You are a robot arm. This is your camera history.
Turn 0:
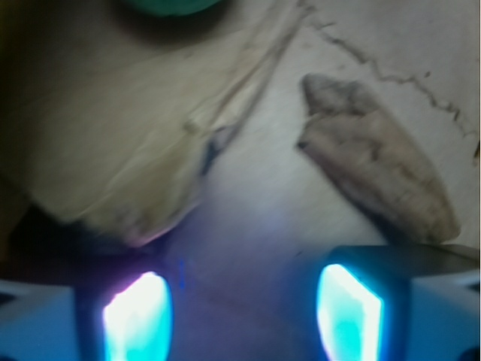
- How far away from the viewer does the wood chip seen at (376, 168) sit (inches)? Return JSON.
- {"result_in": 2.9}
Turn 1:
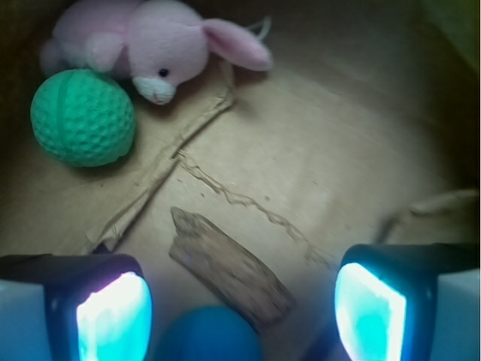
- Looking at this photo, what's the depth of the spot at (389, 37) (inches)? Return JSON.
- {"result_in": 4.2}
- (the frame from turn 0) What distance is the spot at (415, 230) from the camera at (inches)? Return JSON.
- {"result_in": 3.0}
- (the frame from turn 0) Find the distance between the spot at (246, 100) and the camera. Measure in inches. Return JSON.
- {"result_in": 2.9}
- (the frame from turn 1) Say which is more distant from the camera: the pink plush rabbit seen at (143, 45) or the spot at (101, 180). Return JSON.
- {"result": "spot at (101, 180)"}
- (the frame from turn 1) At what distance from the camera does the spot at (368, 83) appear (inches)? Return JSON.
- {"result_in": 4.7}
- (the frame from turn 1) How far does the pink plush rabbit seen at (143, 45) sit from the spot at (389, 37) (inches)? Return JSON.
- {"result_in": 4.3}
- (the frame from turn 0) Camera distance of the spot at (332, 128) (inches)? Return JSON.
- {"result_in": 2.9}
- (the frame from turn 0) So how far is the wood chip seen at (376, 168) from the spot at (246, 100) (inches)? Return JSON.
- {"result_in": 1.8}
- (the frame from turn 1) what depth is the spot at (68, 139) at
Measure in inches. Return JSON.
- {"result_in": 3.5}
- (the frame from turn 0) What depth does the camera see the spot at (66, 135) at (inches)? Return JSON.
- {"result_in": 3.0}
